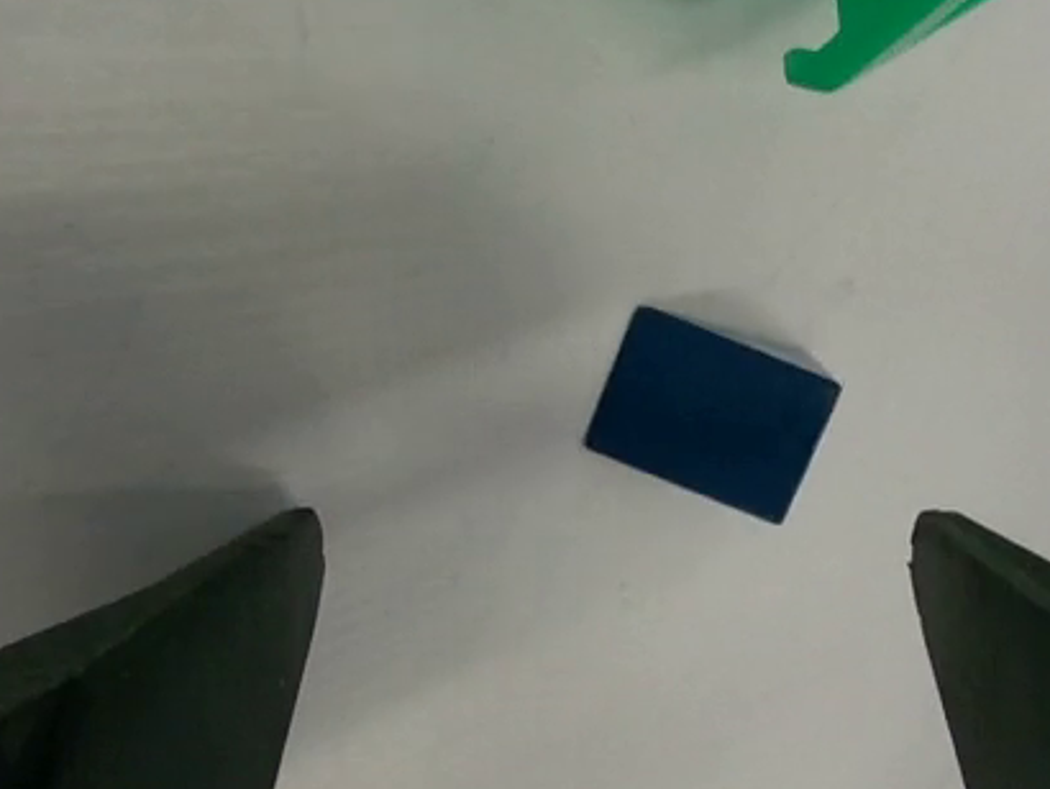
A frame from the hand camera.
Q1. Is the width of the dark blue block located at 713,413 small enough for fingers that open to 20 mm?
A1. No

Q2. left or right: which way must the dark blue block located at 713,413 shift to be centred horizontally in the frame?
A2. Left

